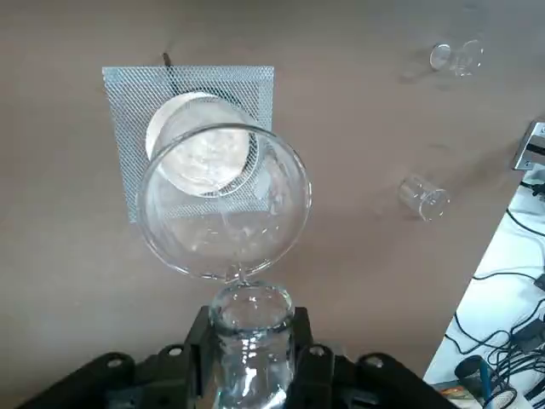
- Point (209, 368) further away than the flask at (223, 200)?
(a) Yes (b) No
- (b) No
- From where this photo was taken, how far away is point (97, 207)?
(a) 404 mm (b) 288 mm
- (a) 404 mm
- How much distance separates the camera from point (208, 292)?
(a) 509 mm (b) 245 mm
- (a) 509 mm
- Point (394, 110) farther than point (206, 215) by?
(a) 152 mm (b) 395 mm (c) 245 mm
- (a) 152 mm
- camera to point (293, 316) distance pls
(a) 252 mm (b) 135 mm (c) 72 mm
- (b) 135 mm
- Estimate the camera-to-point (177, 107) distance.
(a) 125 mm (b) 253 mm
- (b) 253 mm
